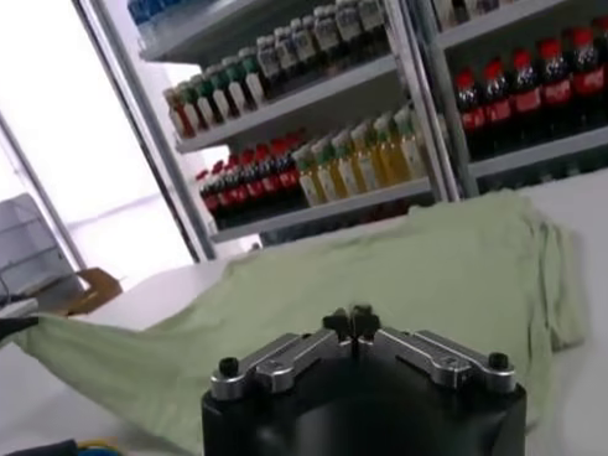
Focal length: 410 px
distance from camera to the spot at pixel (588, 229)?
A: 0.43m
B: 0.88m
A
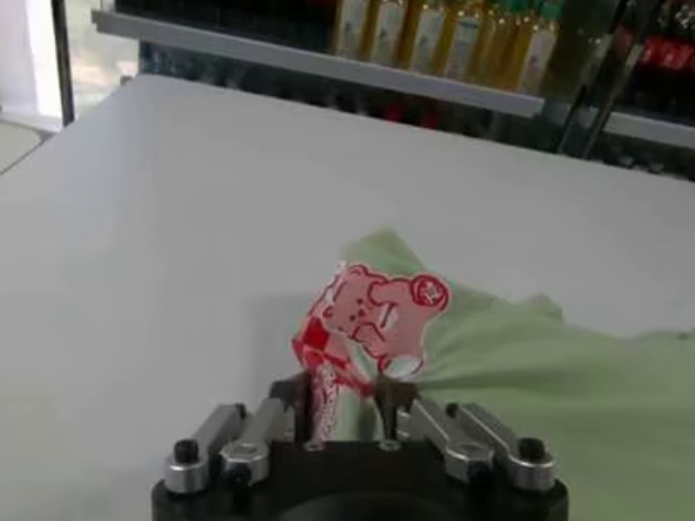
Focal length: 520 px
distance from camera to the spot at pixel (86, 430)?
A: 0.37m
B: 0.19m
B
